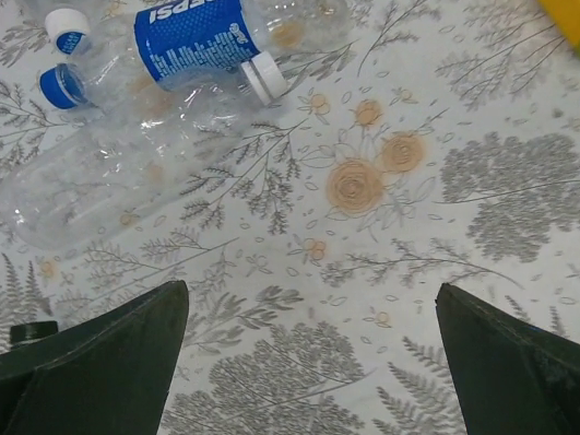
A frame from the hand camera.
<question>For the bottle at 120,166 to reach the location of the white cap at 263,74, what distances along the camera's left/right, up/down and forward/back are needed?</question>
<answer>Right by 122 mm, up by 49 mm, back by 61 mm.</answer>
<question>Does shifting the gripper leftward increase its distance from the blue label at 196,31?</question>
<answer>No.</answer>
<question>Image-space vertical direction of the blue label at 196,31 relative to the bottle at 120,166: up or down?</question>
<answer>Up.</answer>
